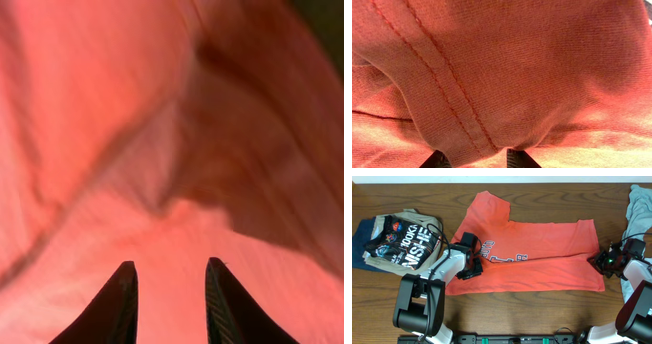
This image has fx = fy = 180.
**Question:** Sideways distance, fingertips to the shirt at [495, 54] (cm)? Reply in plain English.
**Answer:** 0.7 centimeters to the right to line up with the shirt at [495, 54].

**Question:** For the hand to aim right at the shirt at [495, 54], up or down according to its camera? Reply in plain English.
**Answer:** Up in the wrist-cam view.

